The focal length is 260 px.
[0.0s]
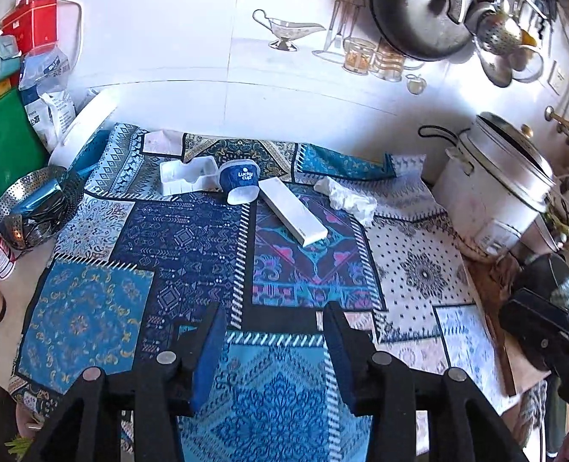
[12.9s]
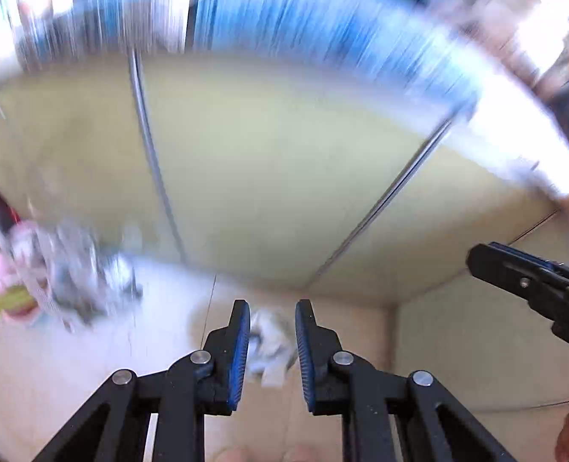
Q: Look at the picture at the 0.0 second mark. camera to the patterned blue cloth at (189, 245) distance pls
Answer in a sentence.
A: In camera coordinates, the patterned blue cloth at (189, 245) has a depth of 0.373 metres.
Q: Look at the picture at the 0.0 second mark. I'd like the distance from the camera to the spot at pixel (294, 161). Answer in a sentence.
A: The range from the camera to the spot at pixel (294, 161) is 0.555 metres.
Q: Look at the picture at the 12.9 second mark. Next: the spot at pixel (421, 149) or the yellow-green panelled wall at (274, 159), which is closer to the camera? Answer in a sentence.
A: Of the spot at pixel (421, 149) and the yellow-green panelled wall at (274, 159), the shallower in depth is the spot at pixel (421, 149).
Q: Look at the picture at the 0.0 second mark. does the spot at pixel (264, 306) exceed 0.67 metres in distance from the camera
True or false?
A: false
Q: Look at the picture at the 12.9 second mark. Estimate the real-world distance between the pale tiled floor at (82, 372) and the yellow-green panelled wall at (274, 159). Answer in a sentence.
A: The vector from the pale tiled floor at (82, 372) to the yellow-green panelled wall at (274, 159) has a length of 0.789 metres.
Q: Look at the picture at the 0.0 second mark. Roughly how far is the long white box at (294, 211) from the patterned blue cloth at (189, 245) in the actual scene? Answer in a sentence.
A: The distance from the long white box at (294, 211) to the patterned blue cloth at (189, 245) is 0.181 metres.
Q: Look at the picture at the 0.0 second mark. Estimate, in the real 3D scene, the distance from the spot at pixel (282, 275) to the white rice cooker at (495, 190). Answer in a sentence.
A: The distance of the spot at pixel (282, 275) from the white rice cooker at (495, 190) is about 0.413 metres.
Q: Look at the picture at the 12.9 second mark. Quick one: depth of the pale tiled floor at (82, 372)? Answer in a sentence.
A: The camera sees the pale tiled floor at (82, 372) at a depth of 0.513 metres.
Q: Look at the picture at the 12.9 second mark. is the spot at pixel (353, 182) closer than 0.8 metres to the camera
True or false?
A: true
